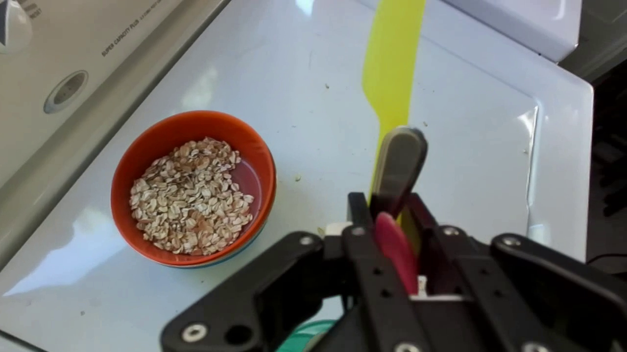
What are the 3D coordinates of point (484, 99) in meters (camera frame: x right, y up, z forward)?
(0.229, 0.107, 0.489)

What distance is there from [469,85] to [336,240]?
441mm

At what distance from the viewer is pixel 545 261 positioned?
0.108 m

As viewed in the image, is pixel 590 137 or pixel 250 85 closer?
pixel 250 85

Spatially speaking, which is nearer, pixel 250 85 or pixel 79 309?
pixel 79 309

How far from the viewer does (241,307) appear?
89mm

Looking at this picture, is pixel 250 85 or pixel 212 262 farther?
pixel 250 85

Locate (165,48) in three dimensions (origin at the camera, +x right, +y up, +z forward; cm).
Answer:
(-16.6, 14.3, 39.5)

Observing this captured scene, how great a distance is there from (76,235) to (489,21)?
2.129 feet

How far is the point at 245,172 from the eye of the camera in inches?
12.45

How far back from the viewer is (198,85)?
38.8cm

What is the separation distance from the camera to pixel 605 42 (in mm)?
1232

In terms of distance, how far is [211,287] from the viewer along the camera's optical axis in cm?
31.5

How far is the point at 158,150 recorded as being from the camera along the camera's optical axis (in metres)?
0.298

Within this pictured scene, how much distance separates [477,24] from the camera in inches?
21.29

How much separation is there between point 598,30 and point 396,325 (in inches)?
61.73

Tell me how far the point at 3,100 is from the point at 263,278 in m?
0.284

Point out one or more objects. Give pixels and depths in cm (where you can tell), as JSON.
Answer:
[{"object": "silver handle", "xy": [403, 151], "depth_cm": 14.9}, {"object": "yellow-green utensil", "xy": [392, 64]}, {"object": "pink-red utensil", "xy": [394, 244]}]
